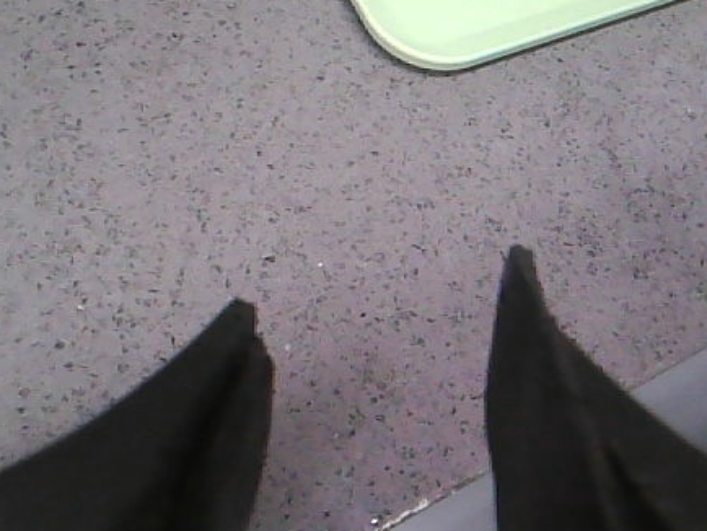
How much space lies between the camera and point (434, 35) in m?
0.334

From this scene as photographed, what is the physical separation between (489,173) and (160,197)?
127 mm

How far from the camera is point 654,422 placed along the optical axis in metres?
0.088

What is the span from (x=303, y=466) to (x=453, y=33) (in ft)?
0.616

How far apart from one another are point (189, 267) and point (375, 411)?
81mm

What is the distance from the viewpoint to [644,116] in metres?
0.339

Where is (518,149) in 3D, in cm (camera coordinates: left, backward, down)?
(-6.8, -32.2, -4.8)

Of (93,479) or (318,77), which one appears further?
(318,77)

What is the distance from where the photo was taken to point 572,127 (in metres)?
0.330

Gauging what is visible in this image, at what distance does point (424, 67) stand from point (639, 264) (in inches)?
4.60

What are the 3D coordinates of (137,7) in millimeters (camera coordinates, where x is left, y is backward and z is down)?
(87, -320, -104)

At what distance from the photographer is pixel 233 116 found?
1.010ft

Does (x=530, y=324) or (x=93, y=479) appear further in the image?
(x=530, y=324)

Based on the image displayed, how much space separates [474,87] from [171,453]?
0.273 m

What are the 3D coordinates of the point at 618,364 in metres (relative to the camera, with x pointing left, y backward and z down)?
(-0.097, -0.294, 0.036)

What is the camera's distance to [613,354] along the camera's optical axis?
11.63 inches

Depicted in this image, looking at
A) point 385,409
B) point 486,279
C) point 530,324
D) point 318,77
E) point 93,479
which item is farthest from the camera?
point 318,77

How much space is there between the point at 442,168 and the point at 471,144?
18mm

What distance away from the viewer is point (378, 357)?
282 millimetres

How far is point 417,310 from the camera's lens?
290 millimetres

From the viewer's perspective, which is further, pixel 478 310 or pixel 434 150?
pixel 434 150

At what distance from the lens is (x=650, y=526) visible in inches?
2.88

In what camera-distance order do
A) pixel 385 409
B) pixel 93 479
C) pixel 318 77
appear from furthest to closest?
pixel 318 77, pixel 385 409, pixel 93 479
